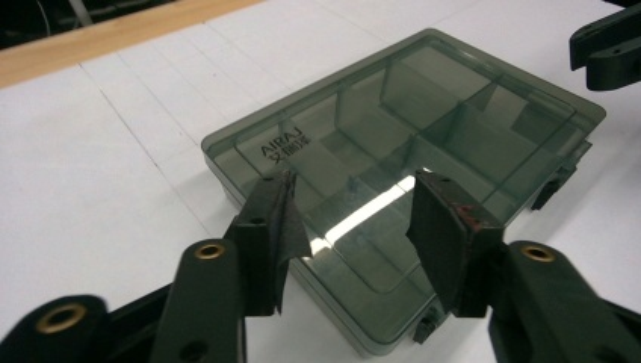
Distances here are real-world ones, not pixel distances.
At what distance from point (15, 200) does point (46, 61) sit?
0.184m

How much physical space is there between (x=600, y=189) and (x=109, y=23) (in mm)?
483

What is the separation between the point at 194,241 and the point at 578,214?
0.240 m

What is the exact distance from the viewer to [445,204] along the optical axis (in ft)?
0.268

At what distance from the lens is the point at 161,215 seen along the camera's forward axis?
0.197 metres

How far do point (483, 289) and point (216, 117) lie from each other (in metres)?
0.225

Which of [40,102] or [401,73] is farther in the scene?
[40,102]

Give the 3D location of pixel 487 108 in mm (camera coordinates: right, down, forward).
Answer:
(118, -53, 232)

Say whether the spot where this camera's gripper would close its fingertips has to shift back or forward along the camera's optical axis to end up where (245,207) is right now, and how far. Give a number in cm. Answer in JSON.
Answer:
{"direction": "back", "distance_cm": 3.0}

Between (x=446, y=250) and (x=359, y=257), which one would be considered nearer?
(x=446, y=250)

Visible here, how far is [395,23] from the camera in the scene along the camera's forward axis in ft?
1.151

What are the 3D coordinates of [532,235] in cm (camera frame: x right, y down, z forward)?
(12.9, 3.2, 19.8)

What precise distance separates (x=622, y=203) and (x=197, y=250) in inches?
10.59

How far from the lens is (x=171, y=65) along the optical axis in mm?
289

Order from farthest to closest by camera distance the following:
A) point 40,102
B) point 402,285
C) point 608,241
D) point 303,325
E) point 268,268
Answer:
1. point 40,102
2. point 608,241
3. point 303,325
4. point 402,285
5. point 268,268

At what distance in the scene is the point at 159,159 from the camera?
0.734 ft

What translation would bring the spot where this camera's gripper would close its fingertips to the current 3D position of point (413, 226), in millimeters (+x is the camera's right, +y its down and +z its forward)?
(18, 6, -14)

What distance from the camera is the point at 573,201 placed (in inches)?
8.47

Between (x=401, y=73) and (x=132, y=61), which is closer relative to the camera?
(x=401, y=73)

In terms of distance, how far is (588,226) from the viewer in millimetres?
204

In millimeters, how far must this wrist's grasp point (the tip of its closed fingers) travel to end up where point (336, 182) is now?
52

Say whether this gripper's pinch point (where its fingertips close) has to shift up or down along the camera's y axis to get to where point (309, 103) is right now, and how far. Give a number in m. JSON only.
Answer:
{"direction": "up", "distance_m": 0.056}

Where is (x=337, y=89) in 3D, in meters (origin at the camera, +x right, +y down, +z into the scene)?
(0.011, -0.060, 0.215)

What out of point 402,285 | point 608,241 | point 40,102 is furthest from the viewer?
point 40,102

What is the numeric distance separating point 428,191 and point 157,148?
202 mm

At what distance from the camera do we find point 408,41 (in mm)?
245

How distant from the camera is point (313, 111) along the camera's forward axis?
0.205 m
